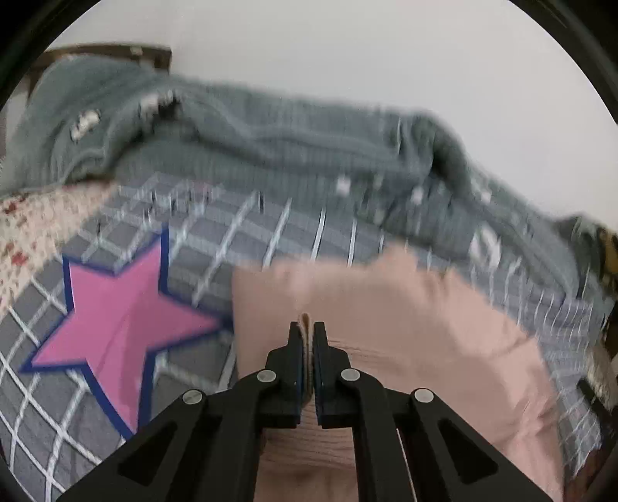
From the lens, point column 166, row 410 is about 6 centimeters away.
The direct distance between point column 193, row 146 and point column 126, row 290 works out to 22 centimeters.
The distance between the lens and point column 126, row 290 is 15 centimeters.
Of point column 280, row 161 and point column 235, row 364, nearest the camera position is point column 235, row 364.
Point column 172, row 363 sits 12 centimeters from the camera.
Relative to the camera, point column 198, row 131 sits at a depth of 25 centimeters.
